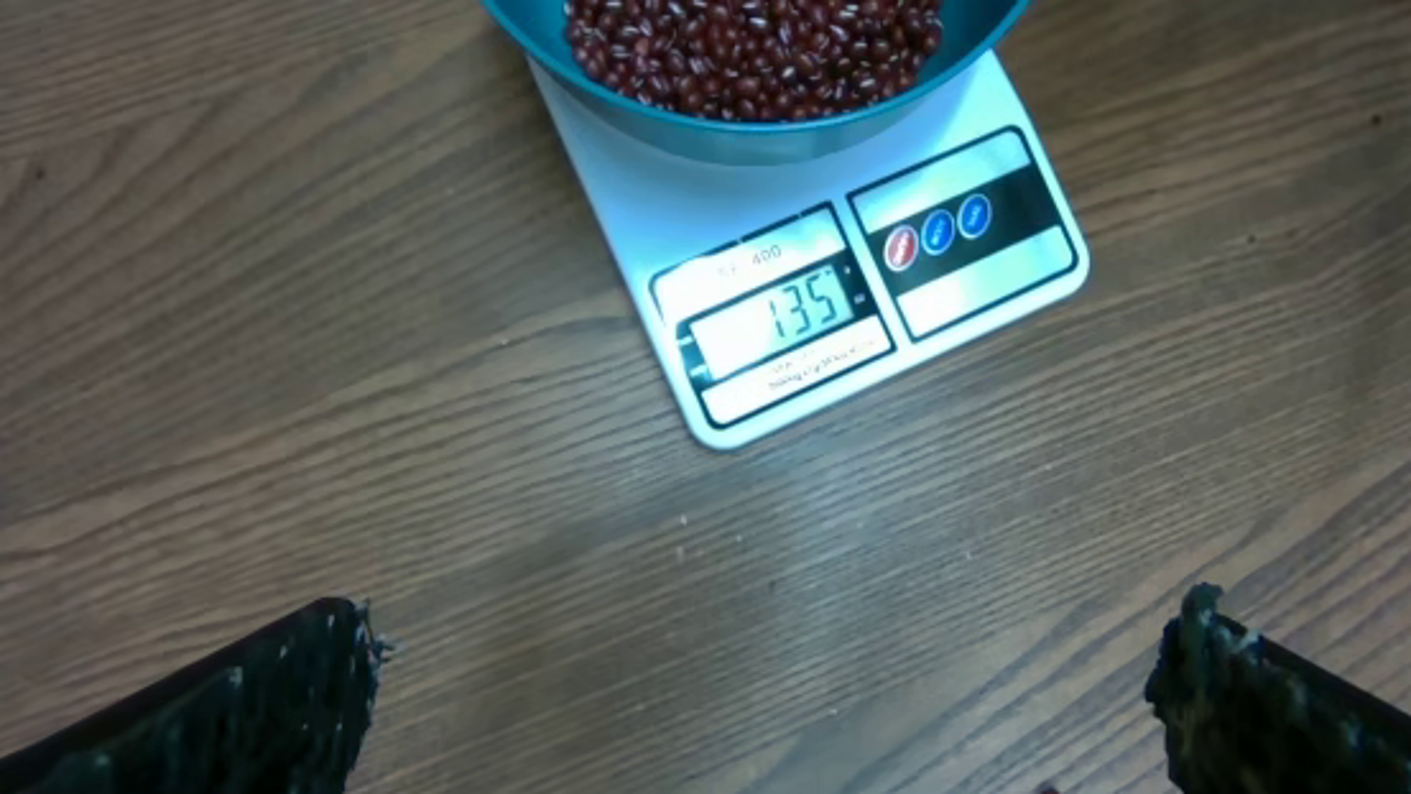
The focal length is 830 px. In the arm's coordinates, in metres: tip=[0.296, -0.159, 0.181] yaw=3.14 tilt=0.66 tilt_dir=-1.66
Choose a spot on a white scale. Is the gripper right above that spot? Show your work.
White scale: at (817, 271)
Going straight down, the gripper lands at: (737, 568)
Gap right in the image ≈ 0.024 m
Gap up in the image ≈ 0.098 m
Image right, in the arm's axes = (cos(yaw), sin(yaw)) = (cos(3.14), sin(3.14)) = (-1.000, 0.002)
Image up, in the arm's axes = (-sin(yaw), cos(yaw)) = (-0.002, -1.000)
Move = gap right × image right + gap up × image up = 0.024 × (-1.000, 0.002) + 0.098 × (-0.002, -1.000) = (-0.024, -0.098) m
Goal = tip + move = (0.296, -0.159) + (-0.024, -0.098) = (0.272, -0.257) m
Distance to move = √((-0.024)² + (-0.098)²) = 0.101 m
Lined up (within 0.02 m)? 0.101 ≥ 0.02, so no
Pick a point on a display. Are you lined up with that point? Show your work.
Display: at (779, 317)
Going straight down, the gripper lands at: (737, 568)
Gap right in the image ≈ 0.012 m
Gap up in the image ≈ 0.082 m
Image right, in the arm's axes = (cos(yaw), sin(yaw)) = (cos(3.14), sin(3.14)) = (-1.000, 0.002)
Image up, in the arm's axes = (-sin(yaw), cos(yaw)) = (-0.002, -1.000)
Move = gap right × image right + gap up × image up = 0.012 × (-1.000, 0.002) + 0.082 × (-0.002, -1.000) = (-0.012, -0.082) m
Goal = tip + move = (0.296, -0.159) + (-0.012, -0.082) = (0.284, -0.241) m
Distance to move = √((-0.012)² + (-0.082)²) = 0.083 m
Lined up (within 0.02 m)? 0.083 ≥ 0.02, so no
